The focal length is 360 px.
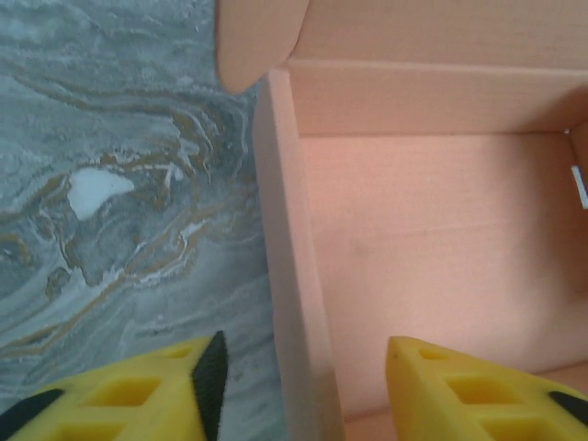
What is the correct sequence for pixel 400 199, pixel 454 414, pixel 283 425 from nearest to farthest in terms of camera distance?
pixel 454 414 < pixel 283 425 < pixel 400 199

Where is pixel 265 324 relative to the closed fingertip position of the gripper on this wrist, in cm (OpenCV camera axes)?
(-1.3, 0.1, 3.2)

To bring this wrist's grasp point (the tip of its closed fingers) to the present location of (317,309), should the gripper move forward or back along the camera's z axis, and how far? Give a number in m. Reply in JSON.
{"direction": "back", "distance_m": 0.017}

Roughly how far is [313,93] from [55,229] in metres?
0.098

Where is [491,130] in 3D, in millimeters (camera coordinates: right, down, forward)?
(80, -38, 150)

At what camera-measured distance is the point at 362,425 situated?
115 millimetres

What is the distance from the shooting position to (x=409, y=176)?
0.140m

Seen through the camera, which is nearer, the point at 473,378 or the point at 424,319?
the point at 473,378

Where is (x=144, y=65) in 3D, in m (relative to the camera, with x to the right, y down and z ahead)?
(-0.064, -0.064, 0.148)

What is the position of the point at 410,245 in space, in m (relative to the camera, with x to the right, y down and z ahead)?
(0.042, 0.009, 0.134)

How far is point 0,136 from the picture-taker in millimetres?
128

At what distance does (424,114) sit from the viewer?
13.0 cm

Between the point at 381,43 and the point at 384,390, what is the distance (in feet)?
0.354

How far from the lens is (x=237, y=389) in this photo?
0.384 ft

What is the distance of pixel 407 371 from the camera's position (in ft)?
0.247

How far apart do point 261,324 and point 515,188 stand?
0.396ft

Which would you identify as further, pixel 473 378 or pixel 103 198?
pixel 103 198

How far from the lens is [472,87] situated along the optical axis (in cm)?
11.8

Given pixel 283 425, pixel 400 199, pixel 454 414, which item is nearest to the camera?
pixel 454 414

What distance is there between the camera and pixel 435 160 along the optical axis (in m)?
0.144

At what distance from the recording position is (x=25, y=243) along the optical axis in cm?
11.9

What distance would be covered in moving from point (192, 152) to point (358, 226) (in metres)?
0.070

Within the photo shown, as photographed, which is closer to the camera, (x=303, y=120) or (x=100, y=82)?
(x=303, y=120)

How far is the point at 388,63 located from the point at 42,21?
0.142 m

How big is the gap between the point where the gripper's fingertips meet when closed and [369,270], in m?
0.047

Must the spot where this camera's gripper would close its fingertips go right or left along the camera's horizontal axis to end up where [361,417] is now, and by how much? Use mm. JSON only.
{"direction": "right", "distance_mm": 19}
